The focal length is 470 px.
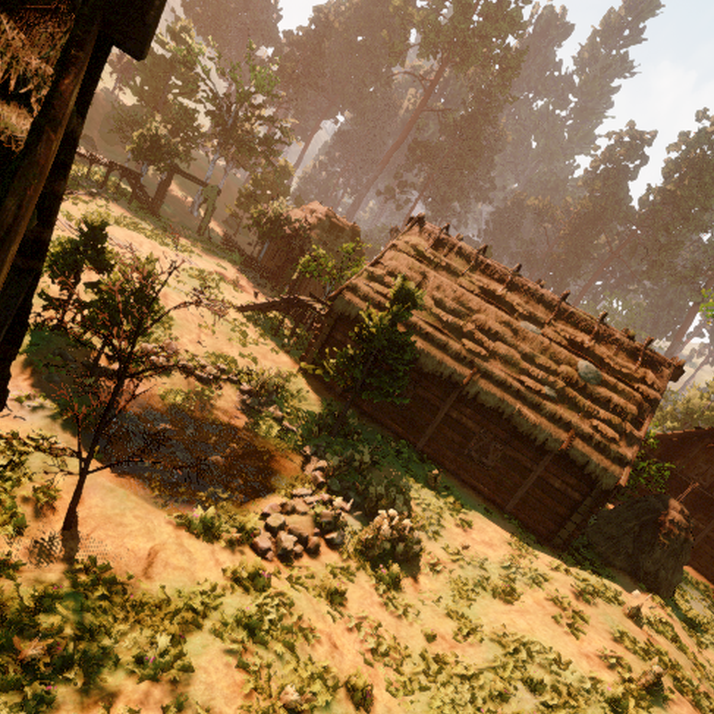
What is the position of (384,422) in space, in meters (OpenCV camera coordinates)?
(1.13, 2.73, 18.84)

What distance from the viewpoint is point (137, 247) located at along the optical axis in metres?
23.5

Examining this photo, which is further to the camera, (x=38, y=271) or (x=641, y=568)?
(x=641, y=568)

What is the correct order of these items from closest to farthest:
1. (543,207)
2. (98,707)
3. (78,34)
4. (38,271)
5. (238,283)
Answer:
(78,34) → (98,707) → (38,271) → (238,283) → (543,207)

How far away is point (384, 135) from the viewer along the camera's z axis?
250ft

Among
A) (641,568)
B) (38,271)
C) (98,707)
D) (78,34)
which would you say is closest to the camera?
(78,34)

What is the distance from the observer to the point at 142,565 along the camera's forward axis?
8435 mm

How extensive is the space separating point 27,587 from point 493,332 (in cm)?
1626

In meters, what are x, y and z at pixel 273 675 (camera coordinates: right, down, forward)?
(-1.38, 5.26, 7.36)

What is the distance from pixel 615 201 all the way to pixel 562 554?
67309mm

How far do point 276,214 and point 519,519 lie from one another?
80.7 ft

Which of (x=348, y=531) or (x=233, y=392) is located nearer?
(x=348, y=531)

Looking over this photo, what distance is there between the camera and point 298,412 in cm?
1739

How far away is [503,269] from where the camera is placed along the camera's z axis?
20.5m

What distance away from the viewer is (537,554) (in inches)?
572

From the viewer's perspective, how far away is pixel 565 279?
71.9 metres

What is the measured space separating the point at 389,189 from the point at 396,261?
5084cm

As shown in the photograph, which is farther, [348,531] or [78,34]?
[348,531]

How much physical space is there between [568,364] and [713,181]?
202ft

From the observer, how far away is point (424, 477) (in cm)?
1699

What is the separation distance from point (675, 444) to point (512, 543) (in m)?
18.3

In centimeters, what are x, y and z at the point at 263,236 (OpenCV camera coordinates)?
(-631, -796, 3222)

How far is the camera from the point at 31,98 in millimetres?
3159
